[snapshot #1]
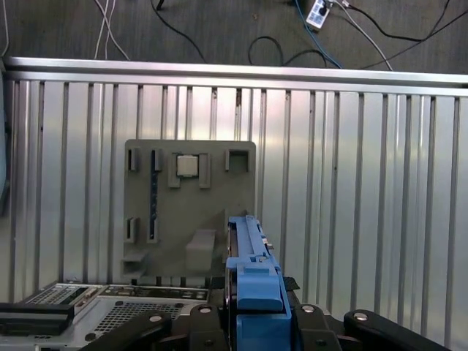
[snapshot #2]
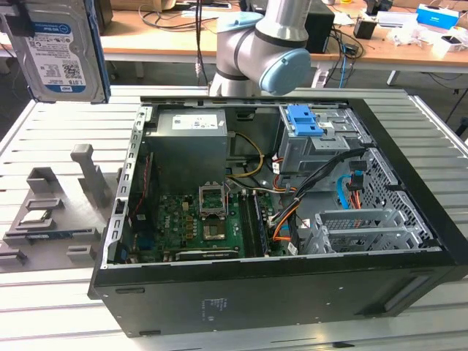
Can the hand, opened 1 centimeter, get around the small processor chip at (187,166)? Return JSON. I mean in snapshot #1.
{"estimate": false}
